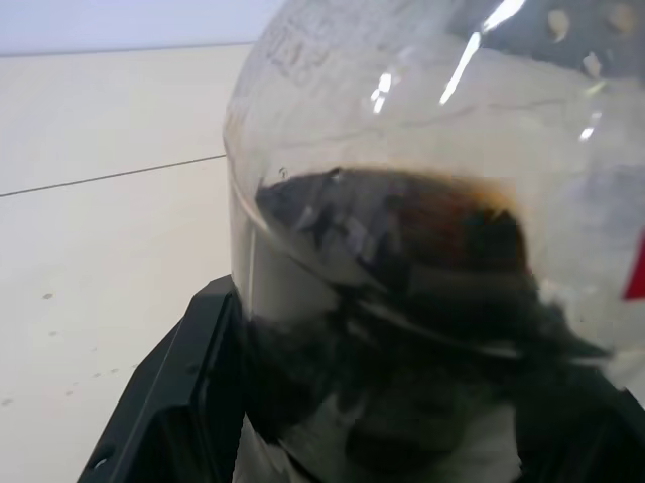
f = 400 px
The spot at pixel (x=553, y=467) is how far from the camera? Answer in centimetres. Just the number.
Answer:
7.0
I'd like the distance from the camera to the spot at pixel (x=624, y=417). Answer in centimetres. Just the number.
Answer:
6.4
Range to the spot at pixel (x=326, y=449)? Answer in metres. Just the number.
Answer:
0.070
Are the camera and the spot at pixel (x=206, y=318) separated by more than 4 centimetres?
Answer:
yes
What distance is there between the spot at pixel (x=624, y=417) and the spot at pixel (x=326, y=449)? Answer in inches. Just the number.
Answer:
2.0
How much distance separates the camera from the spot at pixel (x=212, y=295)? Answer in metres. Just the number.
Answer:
0.079
